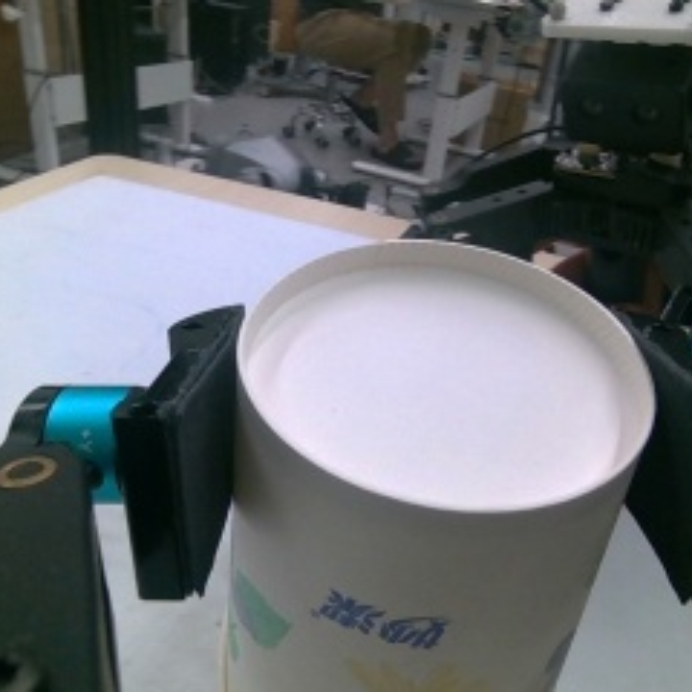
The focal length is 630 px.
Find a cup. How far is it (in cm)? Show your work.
Location: (445, 419)
Opposite edges: (238, 462), (627, 480)
Size in the image = sqrt((627 - 238)^2 + (480 - 462)^2) = 389 px
Actual size: about 4.9 cm
Distance = focal length * actual size / size in the image = 630 * 4.9 / 389 = 7.9 cm
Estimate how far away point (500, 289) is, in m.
0.101
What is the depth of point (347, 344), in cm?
9.0
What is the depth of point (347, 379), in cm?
8.5
